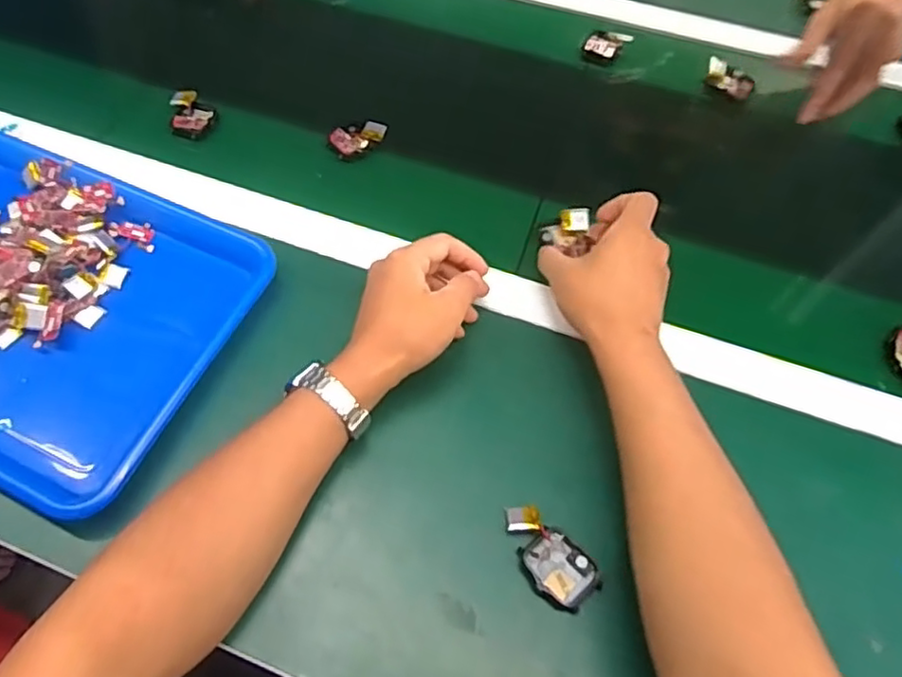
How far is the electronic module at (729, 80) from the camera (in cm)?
66.4
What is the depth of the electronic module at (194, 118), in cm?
62.2
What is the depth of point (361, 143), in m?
0.601
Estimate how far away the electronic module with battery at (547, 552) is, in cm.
41.6
